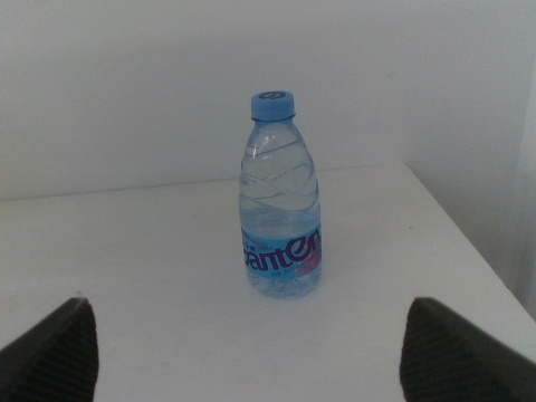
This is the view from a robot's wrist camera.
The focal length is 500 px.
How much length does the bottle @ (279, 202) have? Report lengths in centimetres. 16.2 centimetres
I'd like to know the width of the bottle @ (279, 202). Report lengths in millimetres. 60 millimetres
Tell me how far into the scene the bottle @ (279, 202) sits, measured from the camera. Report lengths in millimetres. 373 millimetres
